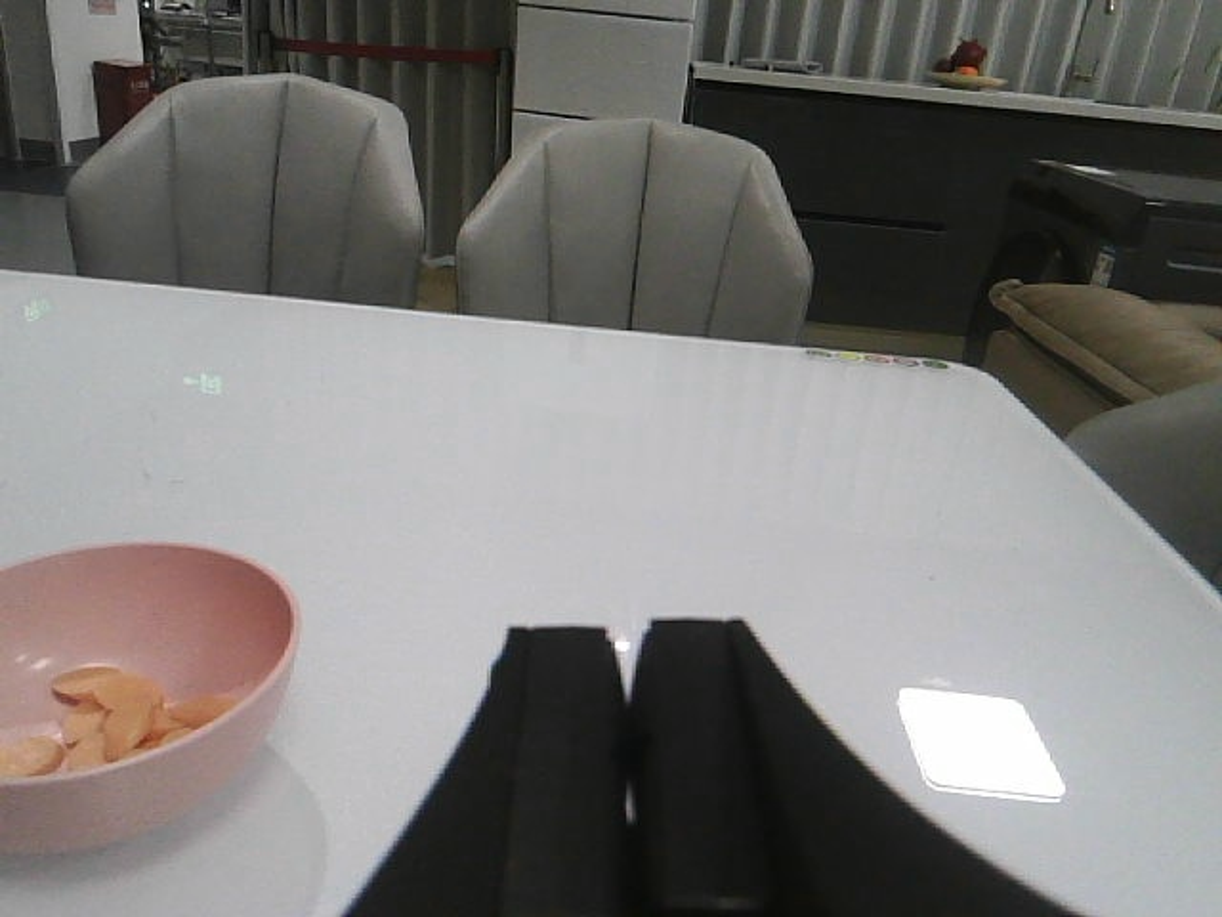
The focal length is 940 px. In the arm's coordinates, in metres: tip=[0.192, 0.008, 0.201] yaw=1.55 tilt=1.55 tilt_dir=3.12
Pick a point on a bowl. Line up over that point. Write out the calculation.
Bowl: at (197, 619)
Spot straight below the gripper: (630, 694)
Gap right in the picture ≈ -0.165 m
Gap up in the picture ≈ 0.228 m
Picture right, in the arm's axes = (cos(yaw), sin(yaw)) = (cos(1.55), sin(1.55)) = (0.021, 1.000)
Picture up, in the arm's axes = (-sin(yaw), cos(yaw)) = (-1.000, 0.021)
Move = gap right × picture right + gap up × picture up = -0.165 × (0.021, 1.000) + 0.228 × (-1.000, 0.021) = (-0.231, -0.160) m
Target = tip + move = (0.192, 0.008) + (-0.231, -0.160) = (-0.039, -0.152) m
Distance to move = √((-0.231)² + (-0.160)²) = 0.281 m
Lined up already (within 0.02 m)? 0.281 ≥ 0.02, so no
